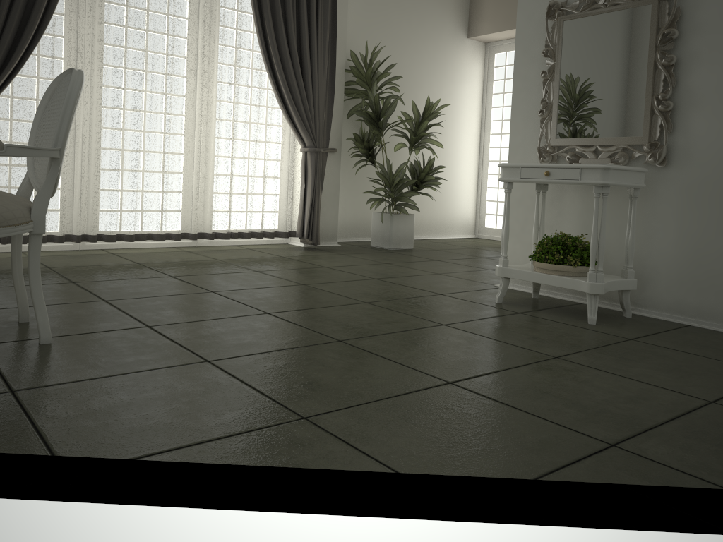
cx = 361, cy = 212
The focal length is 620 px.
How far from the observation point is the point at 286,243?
6240 mm

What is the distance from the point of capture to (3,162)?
441cm

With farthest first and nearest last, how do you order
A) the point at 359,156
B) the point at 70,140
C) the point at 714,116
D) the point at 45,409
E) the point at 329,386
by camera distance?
the point at 359,156 → the point at 70,140 → the point at 714,116 → the point at 329,386 → the point at 45,409

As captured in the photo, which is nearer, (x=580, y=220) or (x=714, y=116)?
(x=714, y=116)

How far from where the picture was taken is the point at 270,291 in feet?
11.9

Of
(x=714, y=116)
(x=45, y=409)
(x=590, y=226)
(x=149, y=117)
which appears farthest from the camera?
(x=149, y=117)

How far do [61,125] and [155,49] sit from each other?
293 centimetres

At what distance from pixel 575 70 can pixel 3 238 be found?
13.1 feet

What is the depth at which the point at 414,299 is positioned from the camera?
11.7 feet

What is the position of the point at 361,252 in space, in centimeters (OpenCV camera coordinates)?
(0, 38, 582)

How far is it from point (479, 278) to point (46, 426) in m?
3.37

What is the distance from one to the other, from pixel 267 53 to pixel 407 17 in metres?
2.31

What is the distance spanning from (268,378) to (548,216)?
2.45 meters

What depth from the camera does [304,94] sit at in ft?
18.3

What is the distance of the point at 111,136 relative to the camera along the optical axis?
15.7 feet

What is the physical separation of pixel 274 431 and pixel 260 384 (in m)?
0.37

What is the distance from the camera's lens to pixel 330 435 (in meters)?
1.62

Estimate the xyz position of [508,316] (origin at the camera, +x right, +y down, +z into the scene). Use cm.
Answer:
(76, 54, 323)

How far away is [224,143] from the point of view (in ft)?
17.7

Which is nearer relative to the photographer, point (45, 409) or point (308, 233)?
point (45, 409)

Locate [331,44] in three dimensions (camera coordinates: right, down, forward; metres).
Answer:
(-0.28, -1.59, 5.91)

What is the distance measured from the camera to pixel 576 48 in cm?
371
